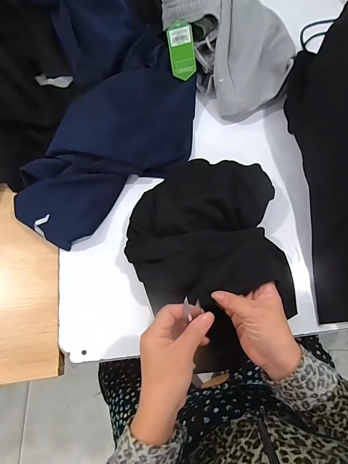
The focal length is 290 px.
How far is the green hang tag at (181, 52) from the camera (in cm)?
57.4
